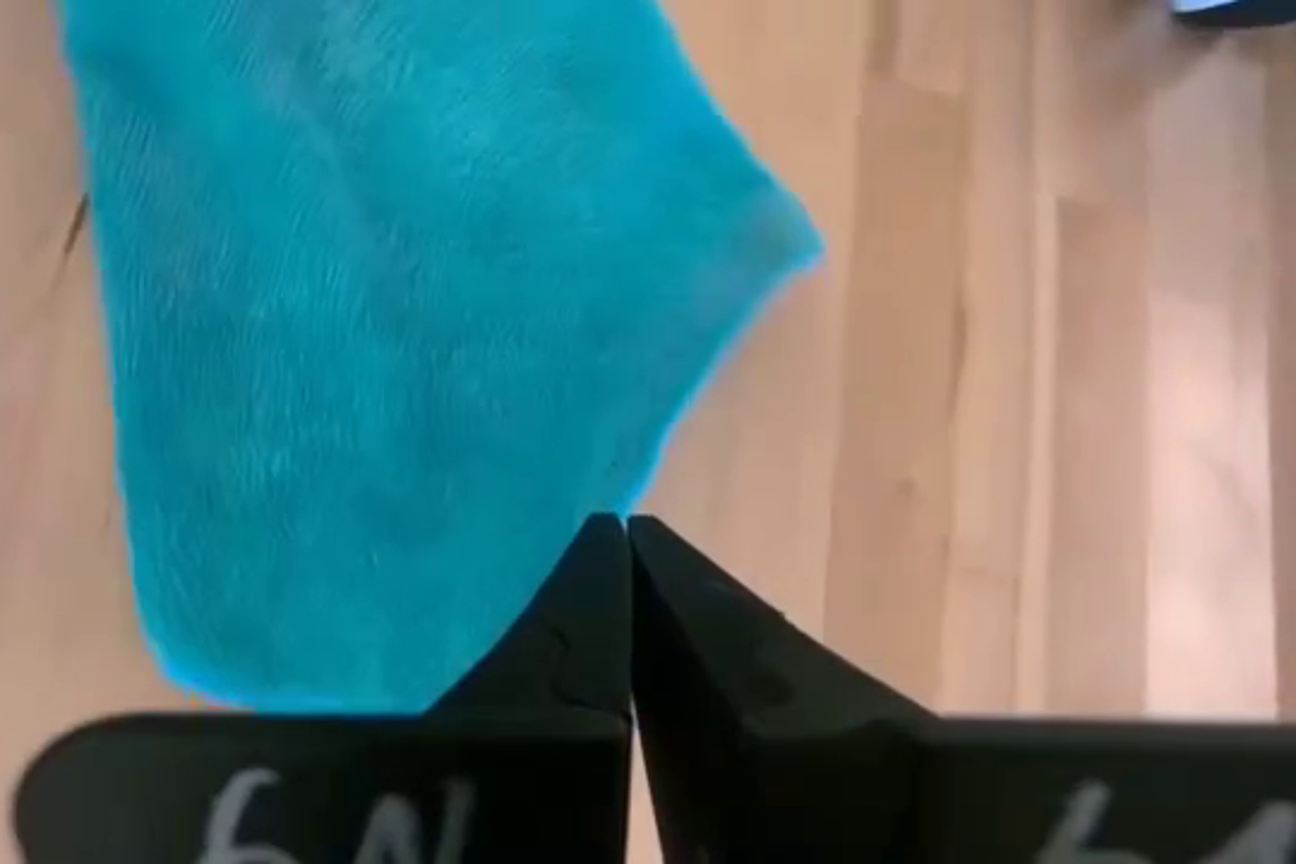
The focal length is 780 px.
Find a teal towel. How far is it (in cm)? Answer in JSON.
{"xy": [452, 236], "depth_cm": 22.7}
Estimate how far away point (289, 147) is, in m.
0.218
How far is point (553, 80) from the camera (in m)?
0.246
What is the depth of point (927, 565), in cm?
27.1
